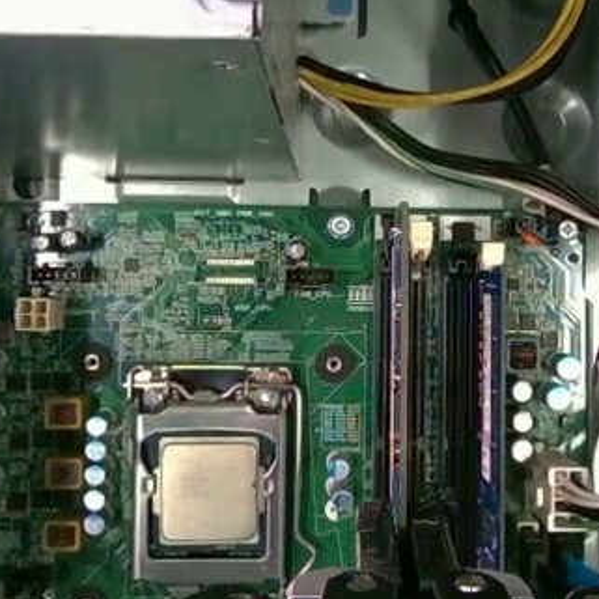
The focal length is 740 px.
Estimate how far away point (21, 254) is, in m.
0.23
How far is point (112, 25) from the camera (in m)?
0.09
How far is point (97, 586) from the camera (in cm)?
22.7
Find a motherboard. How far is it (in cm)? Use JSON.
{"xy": [107, 409], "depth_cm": 22.9}
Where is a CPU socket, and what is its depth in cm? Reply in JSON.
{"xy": [215, 439], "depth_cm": 22.6}
